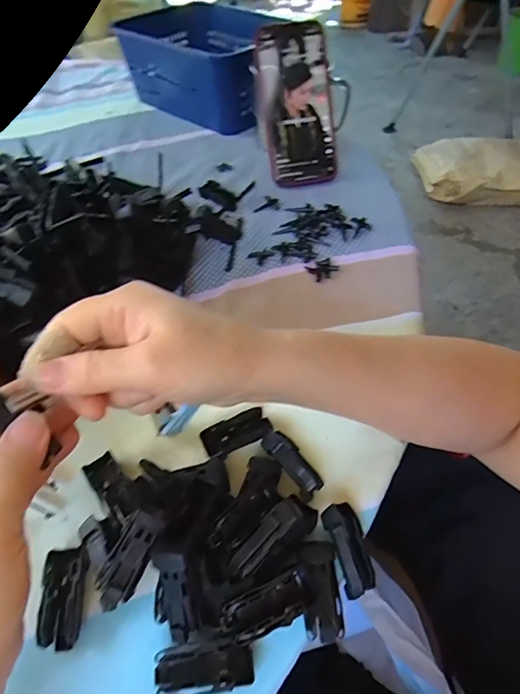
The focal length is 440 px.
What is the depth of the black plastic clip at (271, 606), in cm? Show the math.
Edge pixels: (224, 632), (306, 587)
True size across the view ≈ 4.6 cm
Size in the image = √((306 - 224)² + (632 - 587)²) = 94 px
Distance = focal length · true size / size in the image = 440 · 4.6 / 94 = 21.5 cm
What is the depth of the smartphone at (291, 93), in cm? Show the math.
Edge pixels: (286, 22), (302, 186)
True size across the view ≈ 18.0 cm
Size in the image = √((302 - 286)² + (186 - 22)²) = 165 px
Distance = focal length · true size / size in the image = 440 · 18.0 / 165 = 48.0 cm
